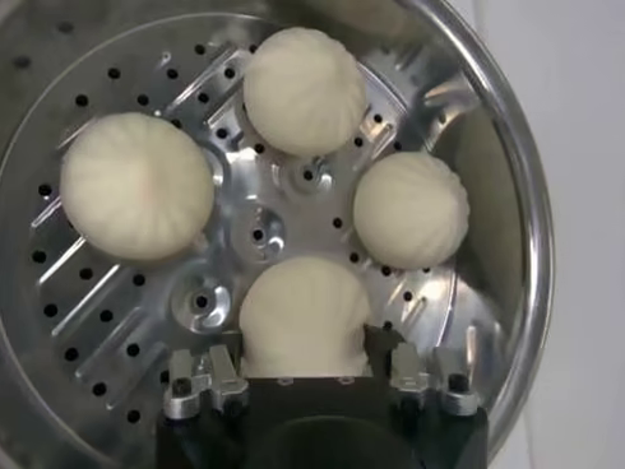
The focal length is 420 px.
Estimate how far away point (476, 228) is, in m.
0.262
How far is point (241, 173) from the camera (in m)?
0.256
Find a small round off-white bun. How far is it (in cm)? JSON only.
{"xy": [137, 187], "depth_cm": 19.2}
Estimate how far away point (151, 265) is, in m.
0.233
